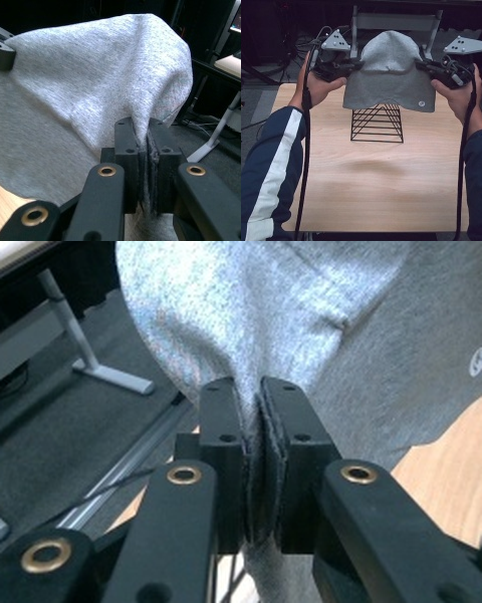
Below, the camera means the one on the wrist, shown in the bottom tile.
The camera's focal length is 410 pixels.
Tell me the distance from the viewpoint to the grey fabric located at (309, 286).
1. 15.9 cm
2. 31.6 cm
1

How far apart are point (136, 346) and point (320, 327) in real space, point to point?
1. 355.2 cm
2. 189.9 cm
2

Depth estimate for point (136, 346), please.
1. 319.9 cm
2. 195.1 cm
2

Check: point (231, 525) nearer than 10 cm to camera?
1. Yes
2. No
1

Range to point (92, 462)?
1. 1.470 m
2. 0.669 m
1

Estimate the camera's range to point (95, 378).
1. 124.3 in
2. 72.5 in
2

